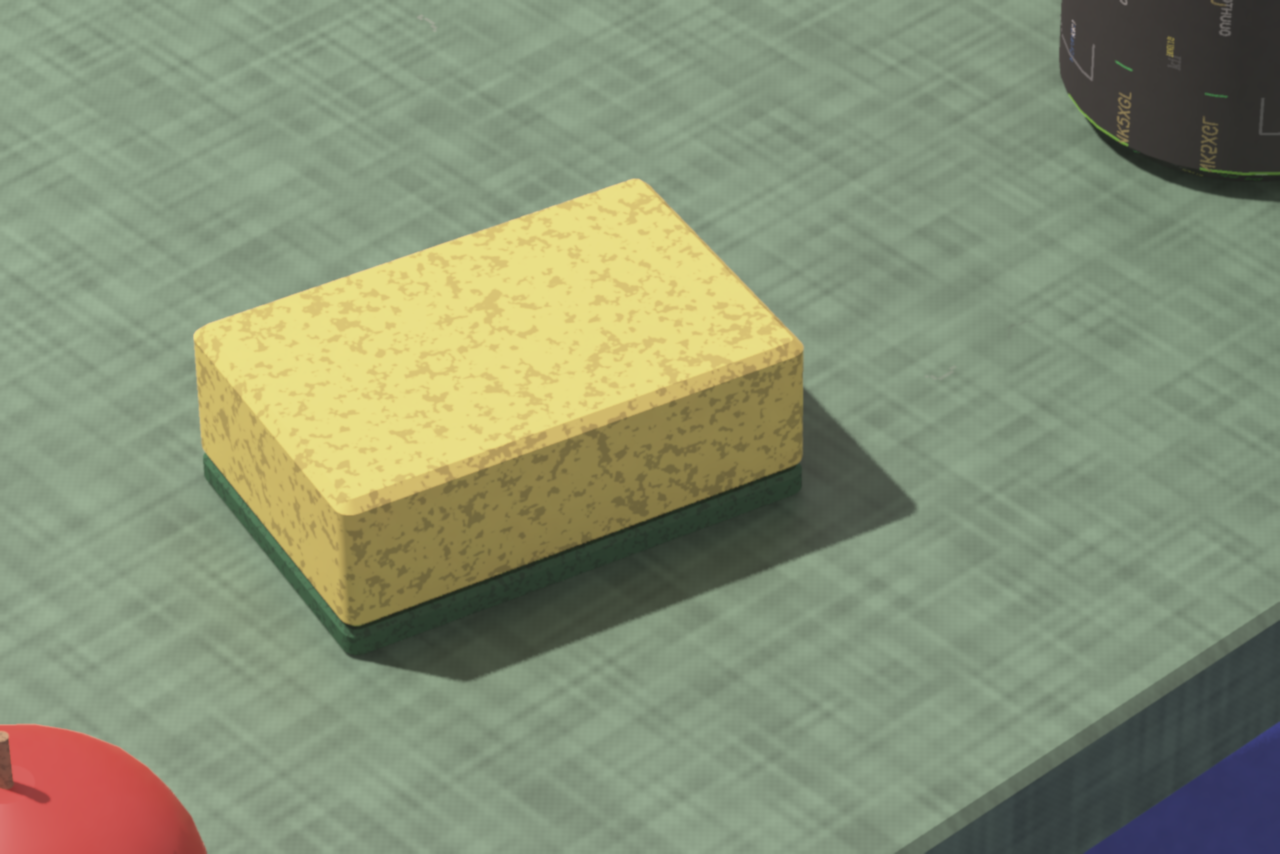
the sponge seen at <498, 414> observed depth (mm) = 999
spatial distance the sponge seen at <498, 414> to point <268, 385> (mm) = 42
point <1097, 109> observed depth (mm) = 1113
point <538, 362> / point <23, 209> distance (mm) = 145
